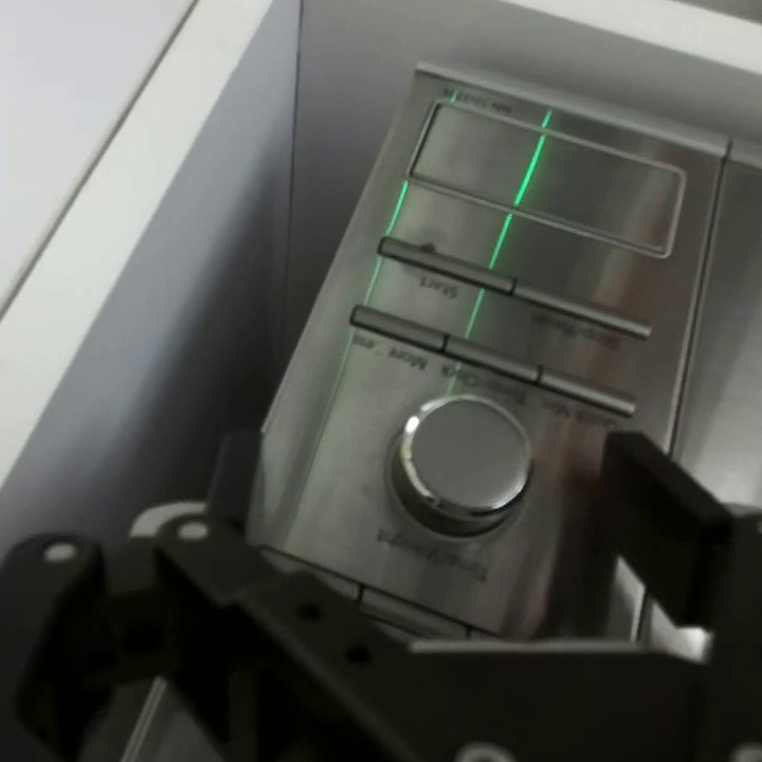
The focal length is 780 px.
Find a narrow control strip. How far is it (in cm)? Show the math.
Pixel: (398, 250)
Edge pixels: (379, 243), (650, 333)
Size in the image = √((650 − 379)² + (333 − 243)²) = 286 px
Actual size ≈ 7.1 cm
Distance = focal length × actual size / size in the image = 780 × 7.1 / 286 = 19.4 cm
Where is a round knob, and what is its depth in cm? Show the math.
Pixel: (459, 451)
Edge pixels: (426, 526), (492, 402)
Size in the image = √((492 − 426)² + (526 − 402)²) = 140 px
Actual size ≈ 3.0 cm
Distance = focal length × actual size / size in the image = 780 × 3.0 / 140 = 16.7 cm
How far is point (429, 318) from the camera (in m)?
0.19
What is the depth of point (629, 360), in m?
0.19
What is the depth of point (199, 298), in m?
0.25
